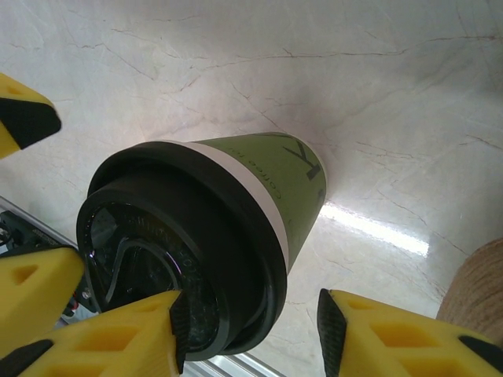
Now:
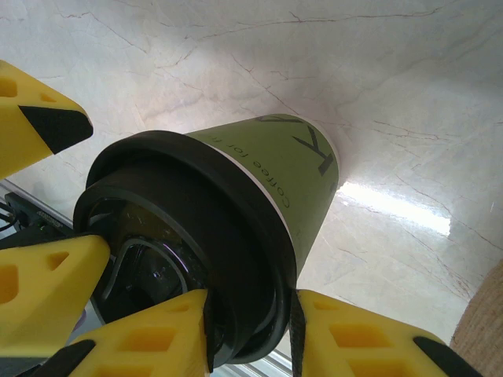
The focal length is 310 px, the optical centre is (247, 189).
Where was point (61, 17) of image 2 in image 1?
[76, 47]
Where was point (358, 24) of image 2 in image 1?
[342, 60]
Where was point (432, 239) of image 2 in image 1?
[411, 248]
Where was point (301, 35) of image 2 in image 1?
[293, 68]
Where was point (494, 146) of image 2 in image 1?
[459, 164]
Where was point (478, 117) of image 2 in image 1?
[444, 139]
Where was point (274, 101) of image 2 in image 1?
[269, 124]
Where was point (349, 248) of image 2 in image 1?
[337, 259]
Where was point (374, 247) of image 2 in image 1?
[360, 257]
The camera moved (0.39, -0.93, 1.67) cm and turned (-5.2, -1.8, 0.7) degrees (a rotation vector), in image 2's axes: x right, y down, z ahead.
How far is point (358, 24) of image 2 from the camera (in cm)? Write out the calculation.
Match in image 1: (342, 60)
Lens distortion: small
Corrected for the turn = (342, 60) rotated by (5.2, 1.8, -0.7) degrees = (355, 23)
Shift in x = 355 - 358 = -3 px, too small to triangulate
Depth: about 14.2 cm
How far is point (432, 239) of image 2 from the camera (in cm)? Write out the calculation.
Match in image 1: (411, 248)
Lens distortion: small
Corrected for the turn = (411, 248) rotated by (5.2, 1.8, -0.7) degrees = (422, 218)
Shift in y = 218 - 239 = -21 px
Pixels from centre = 218 - 189 = 29 px
Depth = (focal length * move down - pixels from centre * move ahead) / shift = (310 * (-0.93) - 29 * 1.67) / (-21) = (-288.3 - 48.43) / (-21) = -336.73 / (-21) = 16.0 cm
